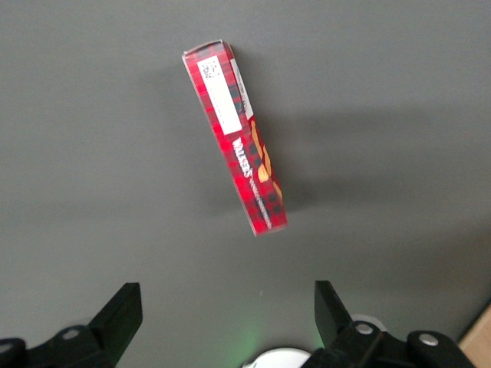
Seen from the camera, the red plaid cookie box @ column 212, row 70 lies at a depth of 27.7cm.
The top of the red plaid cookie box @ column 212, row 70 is 10.3cm above the tabletop.
